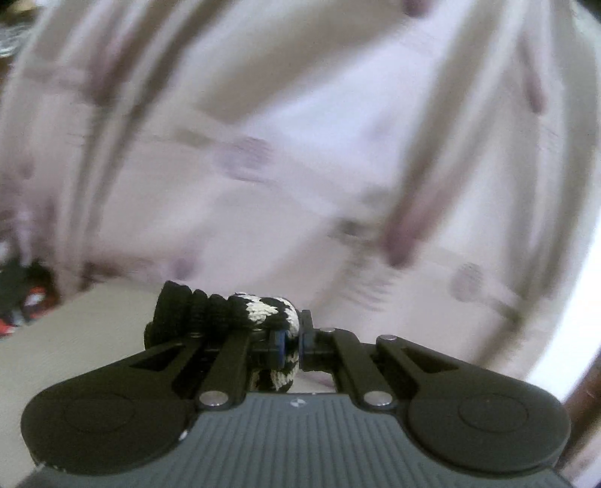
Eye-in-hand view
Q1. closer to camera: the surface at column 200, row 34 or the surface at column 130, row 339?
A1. Between the surface at column 200, row 34 and the surface at column 130, row 339, the lens is nearest to the surface at column 200, row 34.

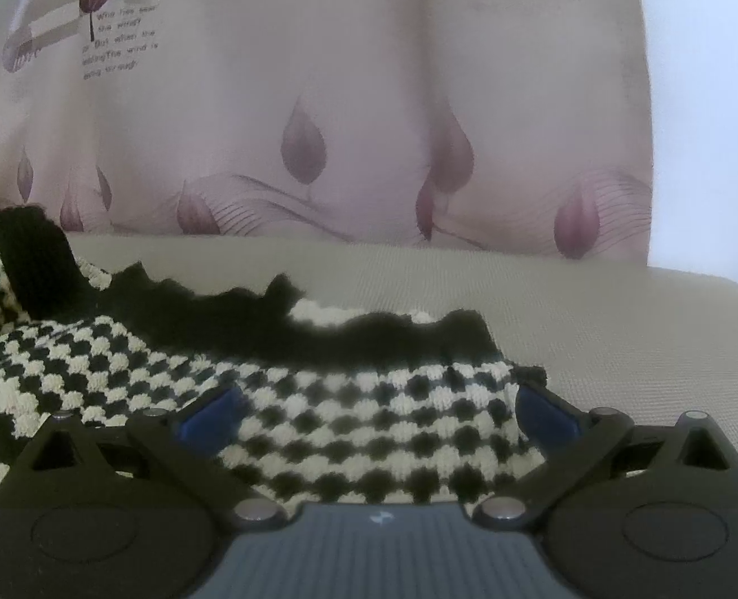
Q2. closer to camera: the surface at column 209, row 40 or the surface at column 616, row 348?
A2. Between the surface at column 209, row 40 and the surface at column 616, row 348, the lens is nearest to the surface at column 616, row 348.

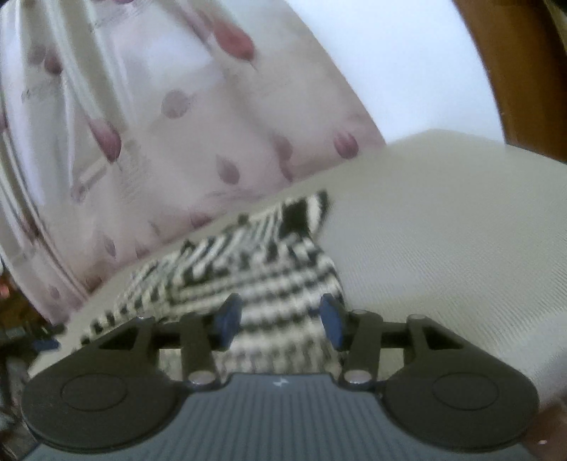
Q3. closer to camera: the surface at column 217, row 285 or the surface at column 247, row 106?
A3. Between the surface at column 217, row 285 and the surface at column 247, row 106, the lens is nearest to the surface at column 217, row 285.

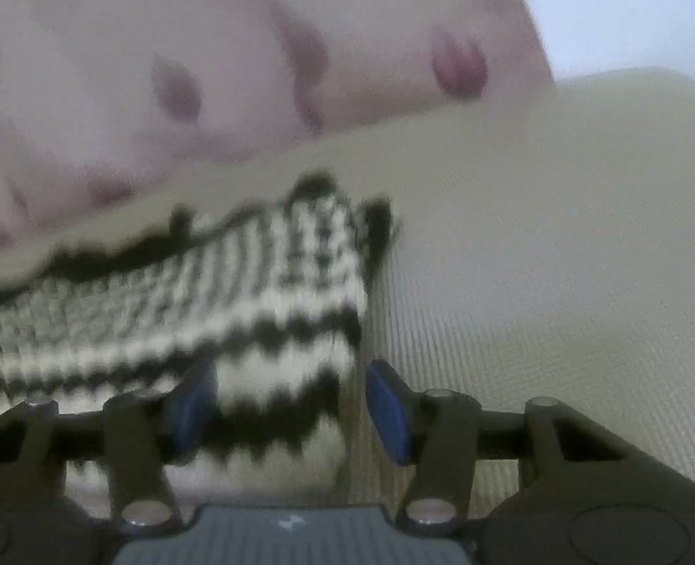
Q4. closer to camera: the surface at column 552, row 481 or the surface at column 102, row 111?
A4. Between the surface at column 552, row 481 and the surface at column 102, row 111, the lens is nearest to the surface at column 552, row 481.

